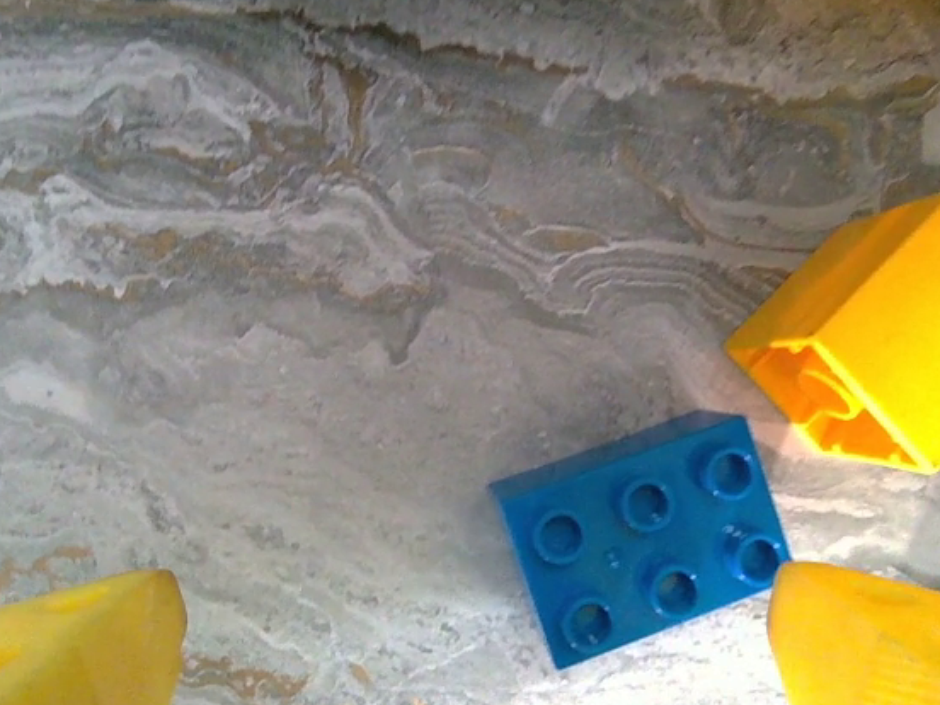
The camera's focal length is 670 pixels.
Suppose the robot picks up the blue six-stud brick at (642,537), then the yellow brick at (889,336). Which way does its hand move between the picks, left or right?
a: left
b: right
b
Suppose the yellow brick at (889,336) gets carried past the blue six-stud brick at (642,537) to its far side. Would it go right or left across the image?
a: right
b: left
b
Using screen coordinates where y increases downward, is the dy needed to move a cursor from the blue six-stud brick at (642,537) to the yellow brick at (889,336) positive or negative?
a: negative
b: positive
a
